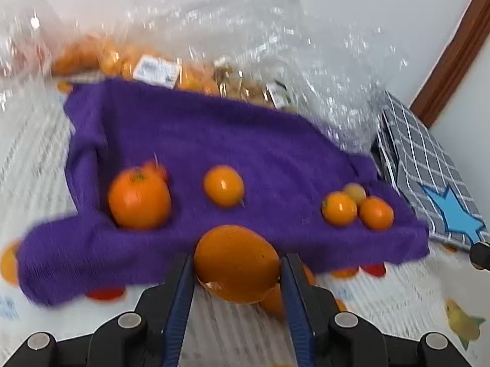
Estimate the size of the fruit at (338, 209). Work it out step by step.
Real span ≈ 3.5 cm
Endpoints: (325, 196), (351, 222)
Apparent span = √((351 - 325)² + (222 - 196)²) = 37 px
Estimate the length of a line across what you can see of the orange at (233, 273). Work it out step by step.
Real span ≈ 2.9 cm
Endpoints: (223, 298), (251, 230)
Apparent span = √((251 - 223)² + (298 - 230)²) = 74 px
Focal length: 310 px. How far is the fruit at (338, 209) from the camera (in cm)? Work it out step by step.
Distance = focal length · real span / apparent span = 310 · 3.5 / 37 = 29.3 cm
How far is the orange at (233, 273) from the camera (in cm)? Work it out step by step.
Distance = focal length · real span / apparent span = 310 · 2.9 / 74 = 12.1 cm
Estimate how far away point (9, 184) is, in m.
0.186
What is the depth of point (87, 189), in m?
0.174
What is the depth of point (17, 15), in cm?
24.1
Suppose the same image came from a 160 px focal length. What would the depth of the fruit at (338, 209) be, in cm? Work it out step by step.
Distance = focal length · real span / apparent span = 160 · 3.5 / 37 = 15.1 cm
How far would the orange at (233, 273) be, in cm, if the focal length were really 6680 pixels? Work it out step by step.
Distance = focal length · real span / apparent span = 6680 · 2.9 / 74 = 261.8 cm
